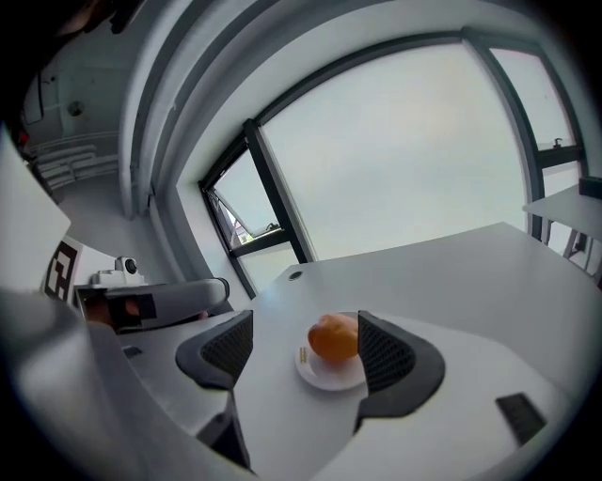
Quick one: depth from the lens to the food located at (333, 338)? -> 6.7 inches
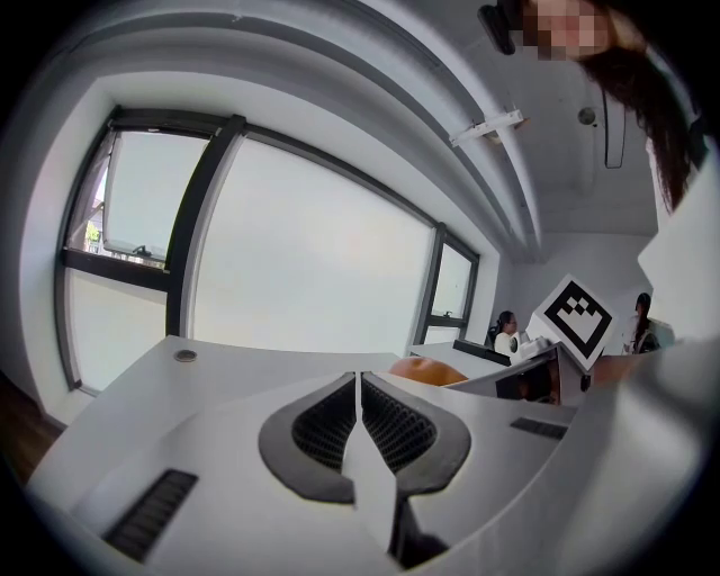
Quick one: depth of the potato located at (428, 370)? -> 5.2 inches
